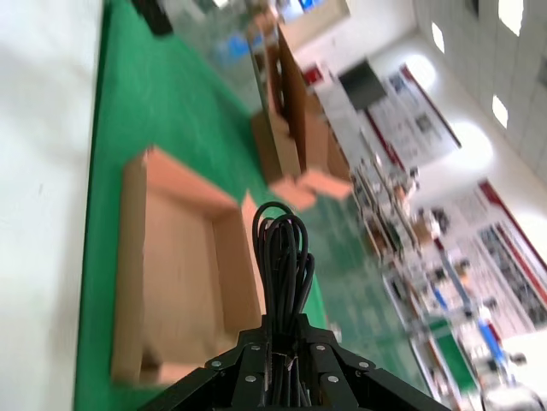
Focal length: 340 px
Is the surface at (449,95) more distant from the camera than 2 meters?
yes
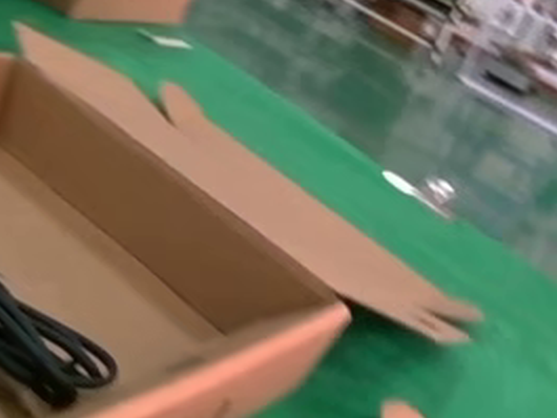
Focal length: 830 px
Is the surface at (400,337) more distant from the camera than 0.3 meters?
yes
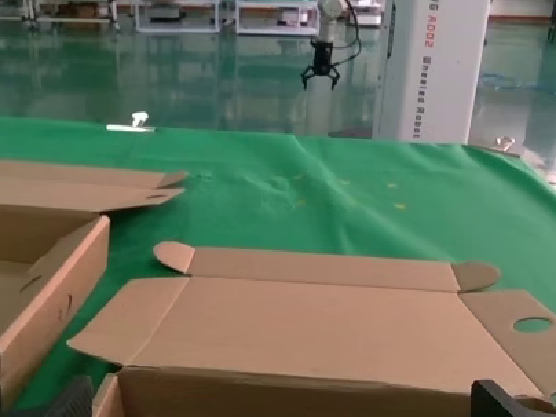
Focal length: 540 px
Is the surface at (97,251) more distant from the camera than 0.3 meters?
yes
